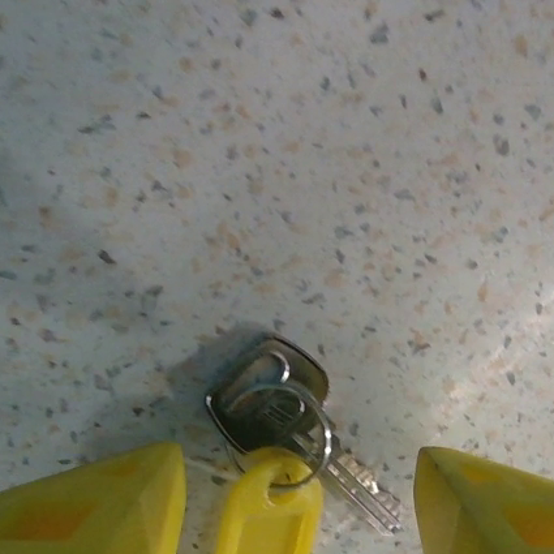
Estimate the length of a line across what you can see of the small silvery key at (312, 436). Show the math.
True size: about 5.0 cm
Edges: (230, 367), (398, 509)
Apparent size = sqrt((398 - 230)^2 + (509 - 367)^2) = 220 px
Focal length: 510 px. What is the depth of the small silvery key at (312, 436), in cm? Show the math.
Distance = focal length * true size / apparent size = 510 * 5.0 / 220 = 11.6 cm
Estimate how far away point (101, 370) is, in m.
0.105
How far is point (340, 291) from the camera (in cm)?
10.7
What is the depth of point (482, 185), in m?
0.107
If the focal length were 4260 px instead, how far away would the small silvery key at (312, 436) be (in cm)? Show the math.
Distance = focal length * true size / apparent size = 4260 * 5.0 / 220 = 96.8 cm
